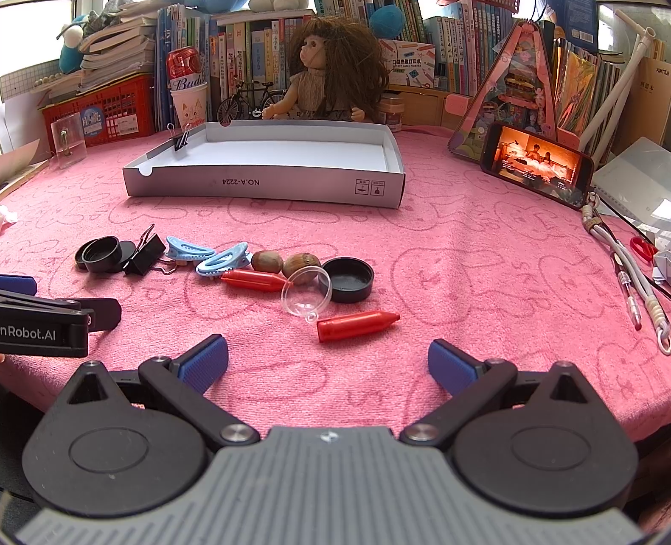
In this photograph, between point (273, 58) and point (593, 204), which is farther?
point (273, 58)

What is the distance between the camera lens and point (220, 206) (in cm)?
27.8

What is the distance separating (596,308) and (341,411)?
0.21 metres

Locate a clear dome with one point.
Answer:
(307, 295)

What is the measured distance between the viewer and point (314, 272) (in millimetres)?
180

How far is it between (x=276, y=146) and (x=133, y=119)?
1.360 ft

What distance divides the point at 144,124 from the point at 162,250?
1.794ft

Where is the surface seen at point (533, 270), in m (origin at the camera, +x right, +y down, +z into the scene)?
(0.161, -0.001, 0.222)

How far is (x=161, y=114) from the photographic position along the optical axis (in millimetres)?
569

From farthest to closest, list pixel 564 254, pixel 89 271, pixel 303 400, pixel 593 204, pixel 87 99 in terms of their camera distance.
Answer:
pixel 87 99
pixel 593 204
pixel 564 254
pixel 89 271
pixel 303 400

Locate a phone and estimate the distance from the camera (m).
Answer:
(536, 163), 0.357 m

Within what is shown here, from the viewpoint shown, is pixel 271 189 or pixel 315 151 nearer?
pixel 271 189

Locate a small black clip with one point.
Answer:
(181, 142)

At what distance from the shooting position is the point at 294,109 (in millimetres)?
524

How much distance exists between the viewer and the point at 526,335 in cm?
16.8

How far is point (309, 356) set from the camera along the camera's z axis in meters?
0.16

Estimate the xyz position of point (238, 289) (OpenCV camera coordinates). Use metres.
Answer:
(-0.061, 0.011, 0.194)

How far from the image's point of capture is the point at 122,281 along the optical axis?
19.0cm

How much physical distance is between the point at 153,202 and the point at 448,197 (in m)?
0.32

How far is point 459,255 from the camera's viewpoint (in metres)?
0.23
